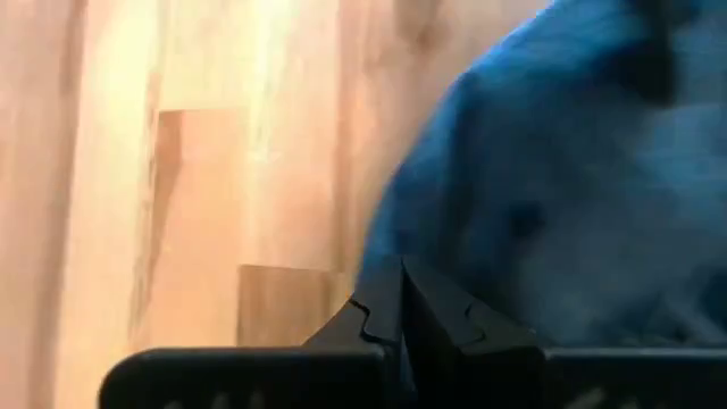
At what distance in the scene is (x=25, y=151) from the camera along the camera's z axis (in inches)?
7.29

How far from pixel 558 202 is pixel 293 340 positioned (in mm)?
109

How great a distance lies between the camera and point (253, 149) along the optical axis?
154 millimetres

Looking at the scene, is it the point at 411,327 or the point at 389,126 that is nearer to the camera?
the point at 411,327

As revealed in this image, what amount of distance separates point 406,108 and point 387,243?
0.052m

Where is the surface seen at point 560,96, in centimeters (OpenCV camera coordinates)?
(6.3, -3.7, 12.2)

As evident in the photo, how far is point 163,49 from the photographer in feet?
0.548

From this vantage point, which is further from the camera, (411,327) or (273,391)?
(411,327)

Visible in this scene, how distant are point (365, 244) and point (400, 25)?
0.282 ft

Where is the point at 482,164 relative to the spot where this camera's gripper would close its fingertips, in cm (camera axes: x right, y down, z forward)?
(2.8, -3.3, 1.6)

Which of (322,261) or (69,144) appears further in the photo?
(69,144)

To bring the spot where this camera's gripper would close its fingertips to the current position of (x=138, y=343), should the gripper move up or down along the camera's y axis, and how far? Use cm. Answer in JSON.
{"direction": "down", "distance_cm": 4.3}

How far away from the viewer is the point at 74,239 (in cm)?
17.5

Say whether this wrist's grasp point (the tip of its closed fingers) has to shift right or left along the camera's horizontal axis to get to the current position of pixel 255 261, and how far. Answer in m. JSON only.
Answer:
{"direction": "left", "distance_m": 0.058}

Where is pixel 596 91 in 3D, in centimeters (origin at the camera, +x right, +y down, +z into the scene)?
(7.4, -3.8, 12.0)

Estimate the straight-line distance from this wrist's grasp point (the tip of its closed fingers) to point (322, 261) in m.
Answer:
0.047

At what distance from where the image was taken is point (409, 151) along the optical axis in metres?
0.133

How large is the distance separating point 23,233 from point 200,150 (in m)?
0.109

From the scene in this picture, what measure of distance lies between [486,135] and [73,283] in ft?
0.646

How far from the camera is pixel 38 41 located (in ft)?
0.612

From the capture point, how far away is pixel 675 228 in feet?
0.367

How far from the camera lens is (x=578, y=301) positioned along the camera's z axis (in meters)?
0.116

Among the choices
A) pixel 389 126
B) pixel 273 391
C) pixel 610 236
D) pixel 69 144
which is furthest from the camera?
pixel 69 144

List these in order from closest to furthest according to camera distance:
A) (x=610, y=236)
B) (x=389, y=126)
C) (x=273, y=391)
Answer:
(x=273, y=391), (x=610, y=236), (x=389, y=126)

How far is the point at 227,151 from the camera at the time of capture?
15.7cm

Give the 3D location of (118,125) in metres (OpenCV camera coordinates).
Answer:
(-0.118, -0.038, 0.171)

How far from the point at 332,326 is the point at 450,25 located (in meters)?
0.122
